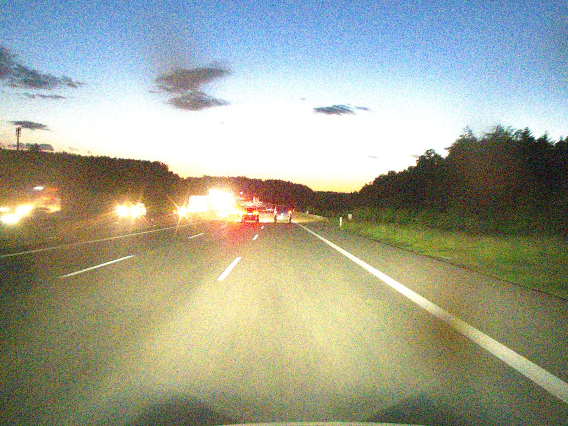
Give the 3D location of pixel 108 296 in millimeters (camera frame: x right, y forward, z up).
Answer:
(-3098, 10189, -1412)

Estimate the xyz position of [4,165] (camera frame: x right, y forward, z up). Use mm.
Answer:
(-36404, 75586, 5948)

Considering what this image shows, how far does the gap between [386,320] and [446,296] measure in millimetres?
3033

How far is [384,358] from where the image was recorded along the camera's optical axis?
607cm

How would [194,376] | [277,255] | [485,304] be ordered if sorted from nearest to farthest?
[194,376], [485,304], [277,255]

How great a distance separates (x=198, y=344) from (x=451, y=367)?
2.85 metres

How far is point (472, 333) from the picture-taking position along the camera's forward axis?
7509 millimetres

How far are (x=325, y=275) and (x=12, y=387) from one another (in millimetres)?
9697

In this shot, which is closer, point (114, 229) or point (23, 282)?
point (23, 282)

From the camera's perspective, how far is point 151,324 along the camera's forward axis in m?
7.83

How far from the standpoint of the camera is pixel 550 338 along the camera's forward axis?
7248 mm

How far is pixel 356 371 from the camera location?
220 inches

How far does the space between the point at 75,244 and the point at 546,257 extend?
716 inches

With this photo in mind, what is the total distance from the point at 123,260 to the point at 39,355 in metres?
11.3

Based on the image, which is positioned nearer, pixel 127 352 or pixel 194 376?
pixel 194 376

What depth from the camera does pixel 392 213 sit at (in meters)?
66.0

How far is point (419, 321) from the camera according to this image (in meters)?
8.29

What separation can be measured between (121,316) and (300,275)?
21.1 feet

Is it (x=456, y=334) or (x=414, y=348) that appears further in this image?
(x=456, y=334)

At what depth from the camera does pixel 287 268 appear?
15766 mm

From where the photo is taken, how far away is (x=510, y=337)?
7.27 m

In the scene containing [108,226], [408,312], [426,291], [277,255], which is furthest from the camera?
[108,226]

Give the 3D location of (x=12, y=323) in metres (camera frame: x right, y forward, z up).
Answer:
(-3.59, 7.68, -1.40)
